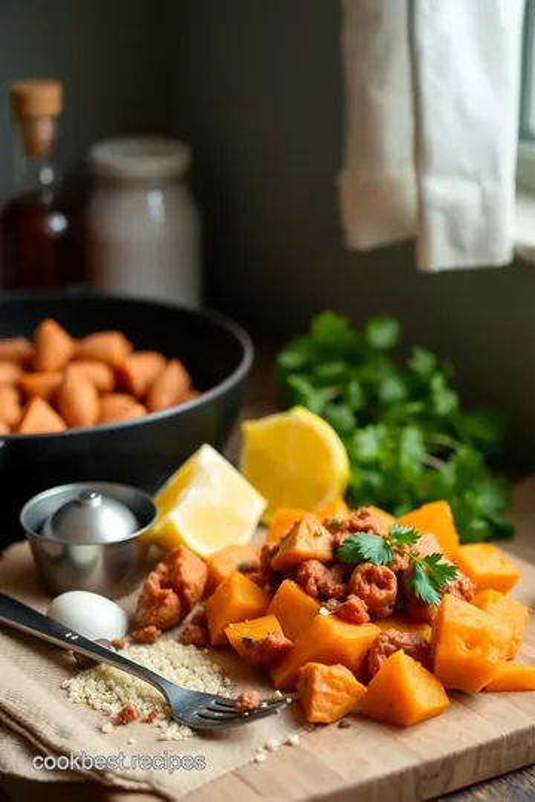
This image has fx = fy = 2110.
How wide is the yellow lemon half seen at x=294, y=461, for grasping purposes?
around 6.8 centimetres
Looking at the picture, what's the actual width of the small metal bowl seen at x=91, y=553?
around 6.3 centimetres
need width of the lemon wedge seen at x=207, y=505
around 5.1 centimetres
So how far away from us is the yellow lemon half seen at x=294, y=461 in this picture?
around 122.2 centimetres
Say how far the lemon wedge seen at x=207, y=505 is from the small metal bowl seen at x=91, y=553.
around 7.9 centimetres
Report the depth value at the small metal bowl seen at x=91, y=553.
around 110.9 centimetres
